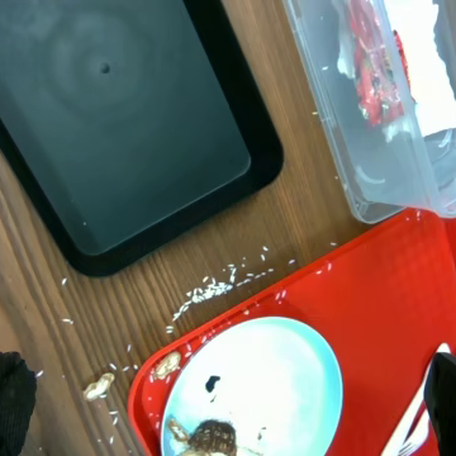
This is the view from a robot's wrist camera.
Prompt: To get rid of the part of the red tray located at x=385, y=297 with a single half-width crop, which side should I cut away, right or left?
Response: right

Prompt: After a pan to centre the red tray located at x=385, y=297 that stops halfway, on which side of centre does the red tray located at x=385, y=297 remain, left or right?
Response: right

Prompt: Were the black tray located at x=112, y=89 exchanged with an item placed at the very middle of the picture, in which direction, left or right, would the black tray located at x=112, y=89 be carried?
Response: right

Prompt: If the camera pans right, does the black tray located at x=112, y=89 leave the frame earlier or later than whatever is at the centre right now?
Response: earlier

